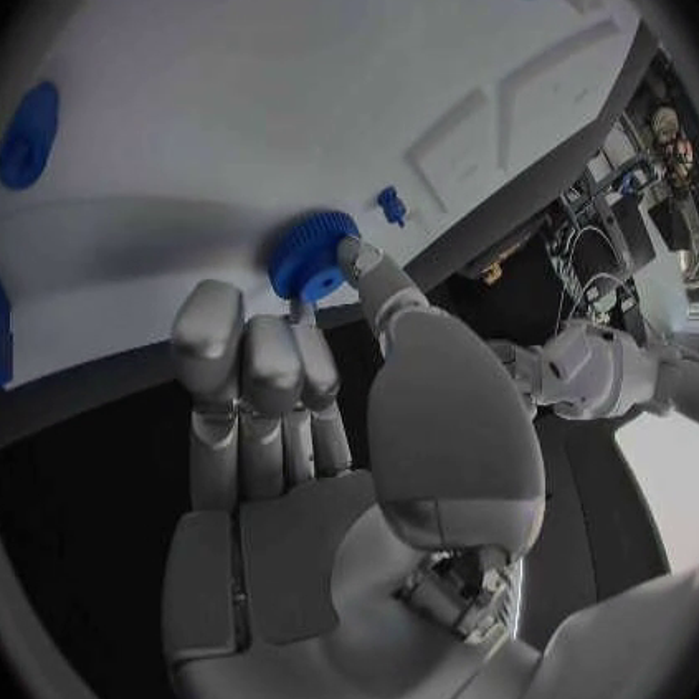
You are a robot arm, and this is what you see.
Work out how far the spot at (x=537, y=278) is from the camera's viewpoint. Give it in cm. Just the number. 204.9
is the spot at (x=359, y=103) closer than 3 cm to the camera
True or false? false
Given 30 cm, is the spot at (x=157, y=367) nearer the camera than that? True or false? true
